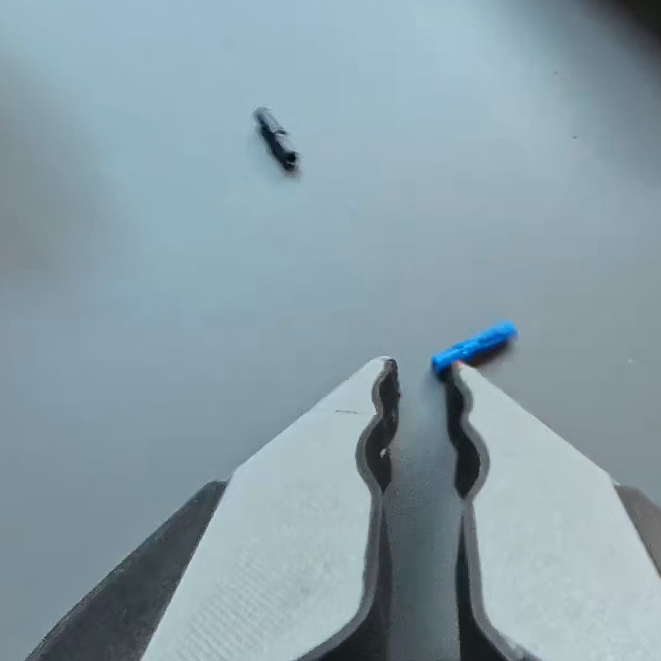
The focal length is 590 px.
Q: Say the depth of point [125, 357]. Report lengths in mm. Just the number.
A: 155
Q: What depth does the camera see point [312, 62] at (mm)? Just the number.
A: 190
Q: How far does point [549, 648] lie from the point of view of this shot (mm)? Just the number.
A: 61
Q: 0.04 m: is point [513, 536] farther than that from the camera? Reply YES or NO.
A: YES.
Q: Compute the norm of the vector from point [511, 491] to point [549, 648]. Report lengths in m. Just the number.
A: 0.029
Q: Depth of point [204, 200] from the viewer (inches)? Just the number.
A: 6.8
